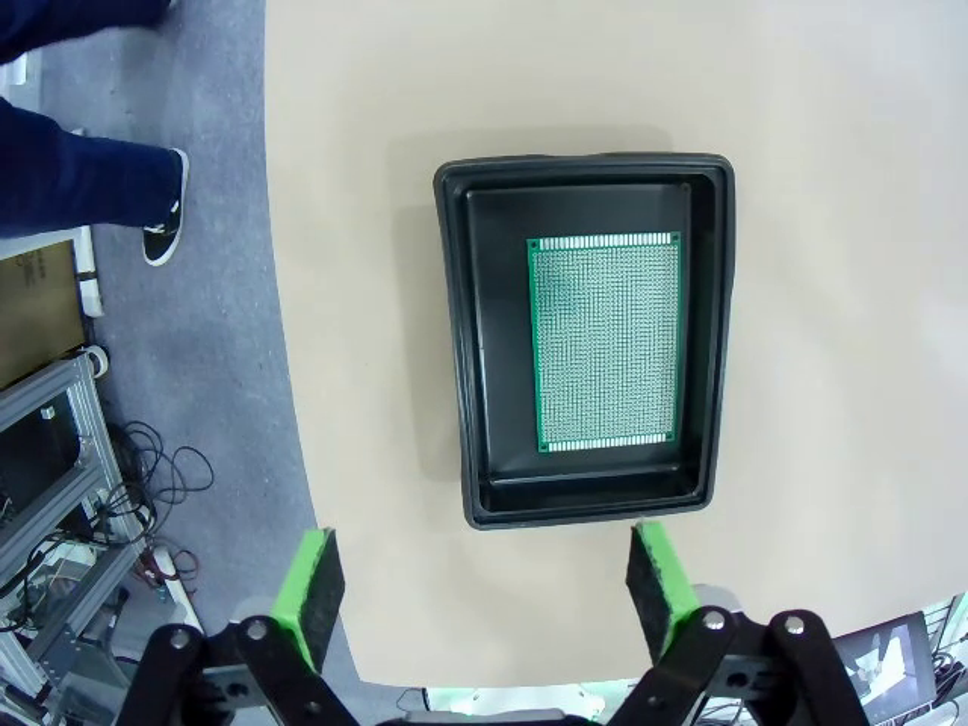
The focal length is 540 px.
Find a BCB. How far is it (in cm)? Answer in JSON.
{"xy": [605, 341], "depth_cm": 28.1}
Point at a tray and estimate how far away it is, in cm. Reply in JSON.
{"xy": [456, 335], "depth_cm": 24.9}
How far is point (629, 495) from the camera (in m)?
0.29
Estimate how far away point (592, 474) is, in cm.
30.8
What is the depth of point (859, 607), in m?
0.36
